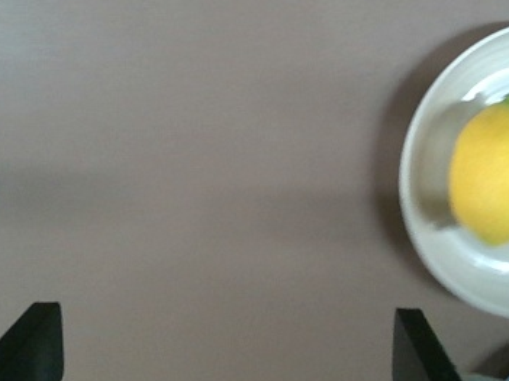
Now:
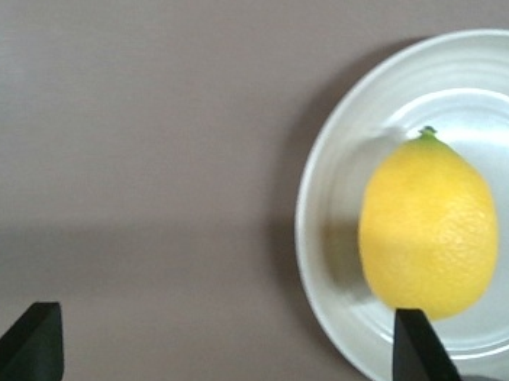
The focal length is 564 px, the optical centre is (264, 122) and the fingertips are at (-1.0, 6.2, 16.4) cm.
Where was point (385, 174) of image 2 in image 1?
[473, 129]
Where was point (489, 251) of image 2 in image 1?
out of view
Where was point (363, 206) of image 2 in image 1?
[455, 152]
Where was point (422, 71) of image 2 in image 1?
[506, 49]
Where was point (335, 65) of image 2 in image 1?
[435, 42]
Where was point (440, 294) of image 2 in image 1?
out of view
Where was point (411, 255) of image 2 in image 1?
[495, 190]
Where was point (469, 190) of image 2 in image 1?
out of view
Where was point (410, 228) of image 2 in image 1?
[496, 170]
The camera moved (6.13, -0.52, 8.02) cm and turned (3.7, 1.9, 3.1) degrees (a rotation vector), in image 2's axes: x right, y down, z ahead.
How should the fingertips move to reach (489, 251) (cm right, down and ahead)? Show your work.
Same point in image 1: out of view, so can't triangulate
Depth ≈ 24.9 cm
Right of the camera = (x - centre x) * depth / focal length = (489 - 264) * 24.9 / 564 = 9.9 cm
Down from the camera = (y - centre y) * depth / focal length = (251 - 122) * 24.9 / 564 = 5.7 cm
From the fingertips = (right, down, depth) - fingertips = (9.9, 5.7, 24.9) - (-1.0, 6.2, 16.4) = (10.9, -0.5, 8.5) cm
Would the fingertips close on that exact spot? no
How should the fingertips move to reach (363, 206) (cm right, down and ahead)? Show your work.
Same point in image 1: (455, 152)
Lens distortion: small
Corrected for the turn = (455, 152) rotated by (-3.7, -1.9, -3.1) degrees = (438, 178)
Parallax in x = 438 - 363 = 75 px
Pixels from centre = 438 - 264 = 174 px
Depth = (focal length * move right - pixels from centre * move ahead) / parallax = (564 * 6.13 - 174 * 8.02) / 75 = (3457.32 - 1395.48) / 75 = 2061.84 / 75 = 27.5 cm
Right of the camera = (x - centre x) * depth / focal length = (363 - 264) * 27.5 / 564 = 4.8 cm
Down from the camera = (y - centre y) * depth / focal length = (206 - 122) * 27.5 / 564 = 4.1 cm
From the fingertips = (right, down, depth) - fingertips = (4.8, 4.1, 27.5) - (-1.0, 6.2, 16.4) = (5.8, -2.1, 11.1) cm
Would the fingertips close on that exact spot? no
